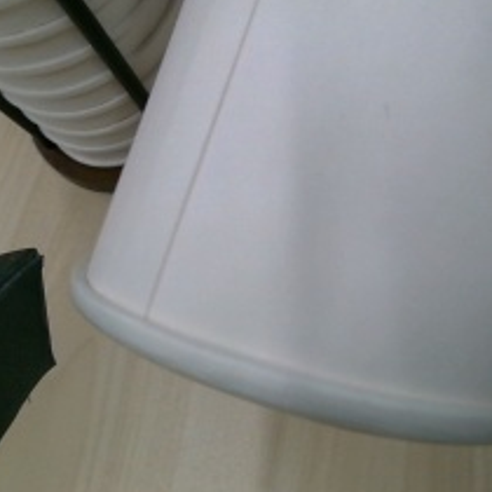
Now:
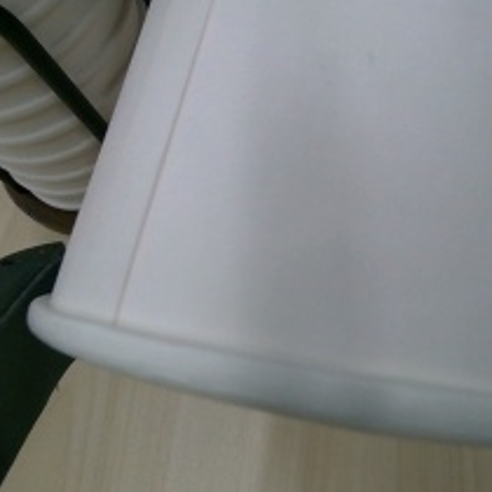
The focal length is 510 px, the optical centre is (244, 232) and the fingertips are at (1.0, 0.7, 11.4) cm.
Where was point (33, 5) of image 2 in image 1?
out of view
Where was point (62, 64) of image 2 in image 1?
[99, 17]
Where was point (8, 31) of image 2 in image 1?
out of view
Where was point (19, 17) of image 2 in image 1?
out of view
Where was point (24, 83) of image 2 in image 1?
[61, 34]
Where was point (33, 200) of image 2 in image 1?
[62, 155]
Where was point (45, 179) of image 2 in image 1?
[75, 134]
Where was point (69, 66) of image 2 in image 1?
[106, 19]
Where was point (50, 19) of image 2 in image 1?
out of view
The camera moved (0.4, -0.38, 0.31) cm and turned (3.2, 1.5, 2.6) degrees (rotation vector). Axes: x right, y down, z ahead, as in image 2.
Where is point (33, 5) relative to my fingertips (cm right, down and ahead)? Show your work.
Same point in image 1: out of view, so can't triangulate
Estimated depth ≈ 13.8 cm
Right of the camera = (x − centre x) × depth ÷ focal length = (33 − 244) × 13.8 ÷ 510 = -5.7 cm
Down from the camera = (y − centre y) × depth ÷ focal length = (5 − 232) × 13.8 ÷ 510 = -6.1 cm
From the fingertips = (right, down, depth) − fingertips = (-5.7, -6.1, 13.8) − (1.0, 0.7, 11.4) = (-6.7, -6.8, 2.4) cm
If I closed now, would that point be between the fingertips? no
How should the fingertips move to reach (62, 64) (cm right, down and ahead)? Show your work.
Same point in image 1: (99, 17)
Lens distortion: small
With the camera's turn undone = (99, 17) rotated by (-3.2, -1.5, -2.6) degrees = (79, 55)
Shift in x = 79 − 62 = 17 px
Pixels from centre = 79 − 244 = -165 px
Depth = (focal length × move right − pixels from centre × move ahead) ÷ shift = (510 × 0.4 − (-165) × 0.31) ÷ 17 = (204 − (-51.15)) ÷ 17 = 255.15 ÷ 17 = 15.0 cm
Right of the camera = (x − centre x) × depth ÷ focal length = (62 − 244) × 15.0 ÷ 510 = -5.4 cm
Down from the camera = (y − centre y) × depth ÷ focal length = (64 − 232) × 15.0 ÷ 510 = -4.9 cm
From the fingertips = (right, down, depth) − fingertips = (-5.4, -4.9, 15.0) − (1.0, 0.7, 11.4) = (-6.4, -5.6, 3.6) cm
If I closed now, would that point be between the fingertips? no
